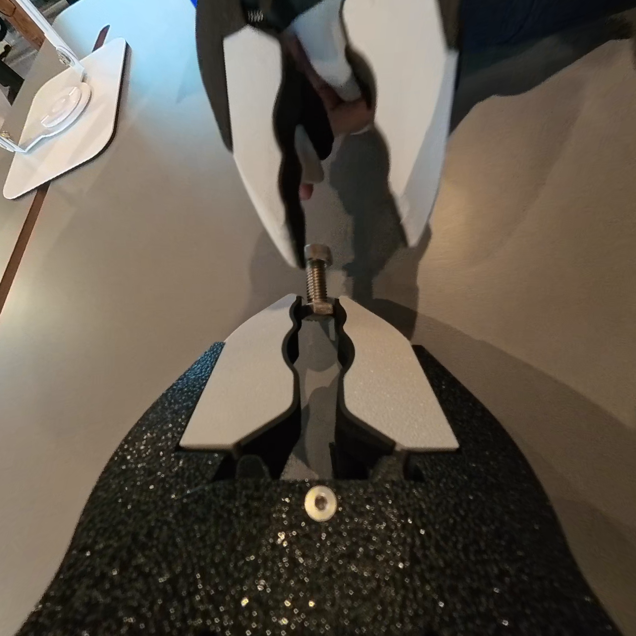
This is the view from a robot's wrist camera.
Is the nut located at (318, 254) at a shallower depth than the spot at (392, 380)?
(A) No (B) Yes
A
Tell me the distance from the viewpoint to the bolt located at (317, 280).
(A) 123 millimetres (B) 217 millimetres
A
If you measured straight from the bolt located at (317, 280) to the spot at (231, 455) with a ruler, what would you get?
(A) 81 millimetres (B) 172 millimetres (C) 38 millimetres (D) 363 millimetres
A
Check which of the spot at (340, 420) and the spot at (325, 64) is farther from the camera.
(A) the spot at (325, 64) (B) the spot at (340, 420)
A
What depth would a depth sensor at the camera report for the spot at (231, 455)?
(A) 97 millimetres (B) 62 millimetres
B
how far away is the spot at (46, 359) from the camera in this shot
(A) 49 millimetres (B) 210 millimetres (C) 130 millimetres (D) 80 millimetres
B
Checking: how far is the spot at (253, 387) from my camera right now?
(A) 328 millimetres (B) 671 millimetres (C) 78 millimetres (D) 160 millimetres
C
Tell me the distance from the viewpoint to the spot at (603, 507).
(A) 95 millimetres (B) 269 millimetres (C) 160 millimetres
A
